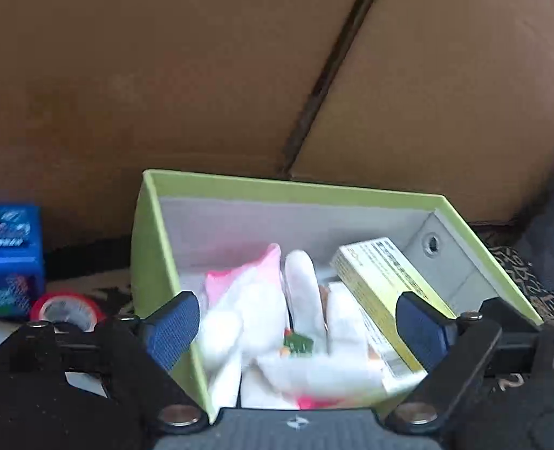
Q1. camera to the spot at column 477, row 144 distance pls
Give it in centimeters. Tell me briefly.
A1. The depth of the spot at column 477, row 144 is 41.4 cm.

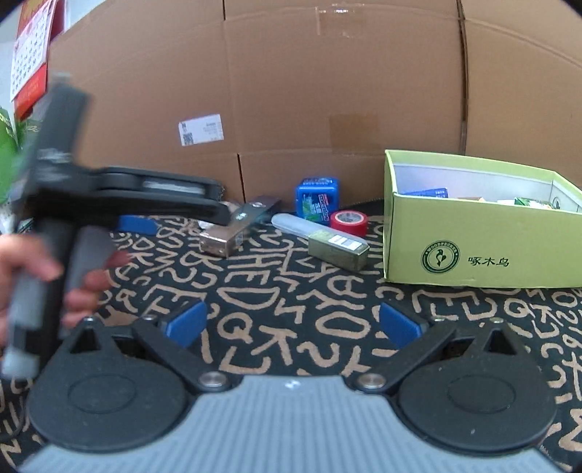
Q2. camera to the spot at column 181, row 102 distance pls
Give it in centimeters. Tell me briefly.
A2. The depth of the spot at column 181, row 102 is 37.1 cm.

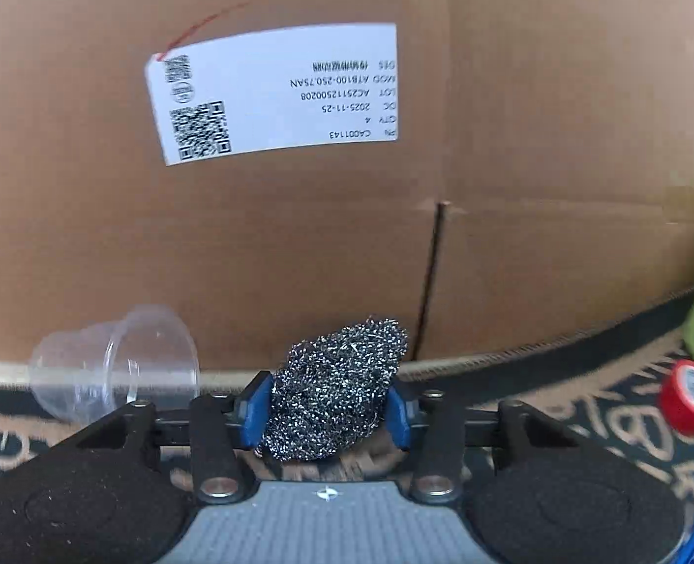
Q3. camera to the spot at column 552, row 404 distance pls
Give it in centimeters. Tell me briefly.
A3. The depth of the spot at column 552, row 404 is 15.9 cm.

